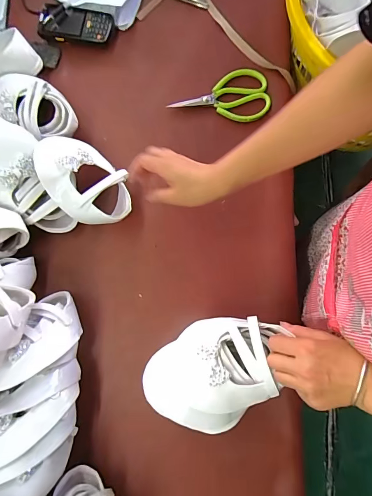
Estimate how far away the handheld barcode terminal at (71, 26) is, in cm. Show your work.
Opposite edges: (38, 19), (113, 30)
Real span ≈ 15.3 cm
Span in pixels = sqrt((113 - 38)^2 + (30 - 19)^2) = 76 px
Focal length ≈ 330 px
Distance from the camera = focal length * real span / span in pixels = 330 * 15.3 / 76 = 66.4 cm
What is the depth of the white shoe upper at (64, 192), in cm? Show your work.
Opposite edges: (34, 148), (129, 214)
Real span ≈ 20.2 cm
Span in pixels = sqrt((129 - 34)^2 + (214 - 148)^2) = 116 px
Distance from the camera = focal length * real span / span in pixels = 330 * 20.2 / 116 = 57.5 cm
